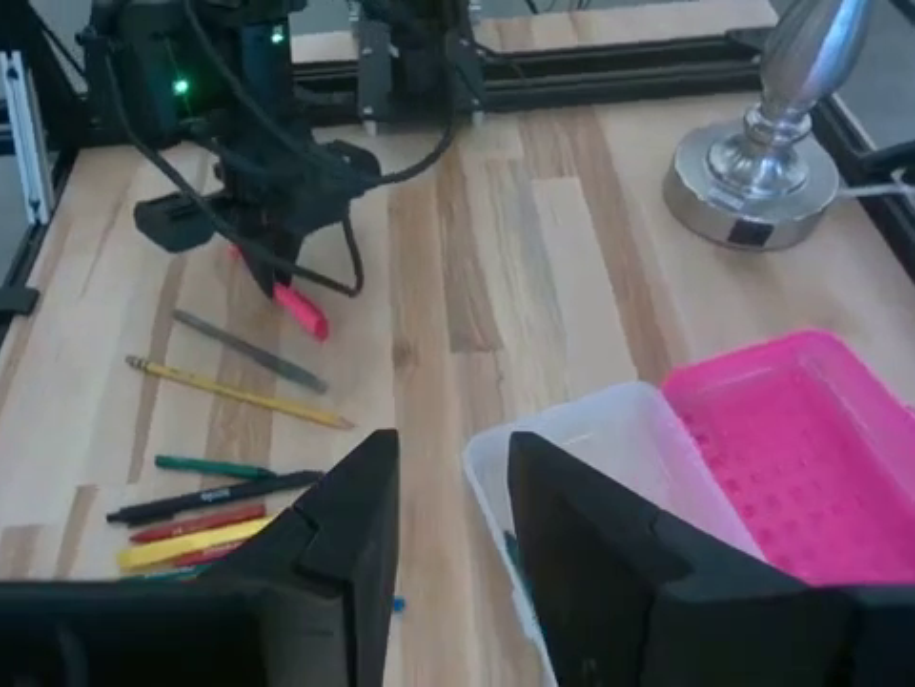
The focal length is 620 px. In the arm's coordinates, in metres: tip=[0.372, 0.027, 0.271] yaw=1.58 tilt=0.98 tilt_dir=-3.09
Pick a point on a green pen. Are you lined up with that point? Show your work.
Green pen: pixel (168, 460)
Where the gripper would land if lowered straight down: (447, 682)
Error right in the image ≈ -0.187 m
Error up in the image ≈ 0.136 m
Image right, in the arm's axes = (cos(yaw), sin(yaw)) = (cos(1.58), sin(1.58)) = (-0.009, 1.000)
Image up, in the arm's axes = (-sin(yaw), cos(yaw)) = (-1.000, -0.009)
Move = error right × image right + error up × image up = -0.187 × (-0.009, 1.000) + 0.136 × (-1.000, -0.009) = (-0.134, -0.188) m
New position = tip + move = (0.372, 0.027) + (-0.134, -0.188) = (0.238, -0.161) m
Length of the move = √((-0.134)² + (-0.188)²) = 0.231 m
Lined up (within 0.02 m)? 0.231 ≥ 0.02, so no
